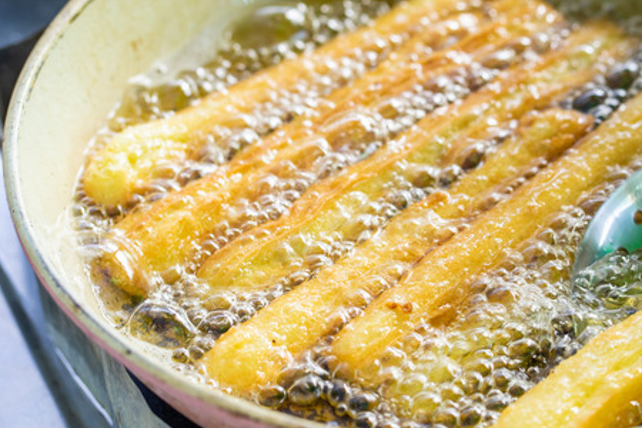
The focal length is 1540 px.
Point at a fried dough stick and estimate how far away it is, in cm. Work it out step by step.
Position in the image: (304, 149)
Endpoints: (103, 268), (548, 7)
Span in the image = √((548 − 103)² + (268 − 7)²) = 516 px
True span ≈ 14.5 cm
Depth = focal length × true span / span in the image = 1540 × 14.5 / 516 = 43.3 cm
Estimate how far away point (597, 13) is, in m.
0.496
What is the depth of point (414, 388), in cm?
37.3
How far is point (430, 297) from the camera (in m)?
0.387
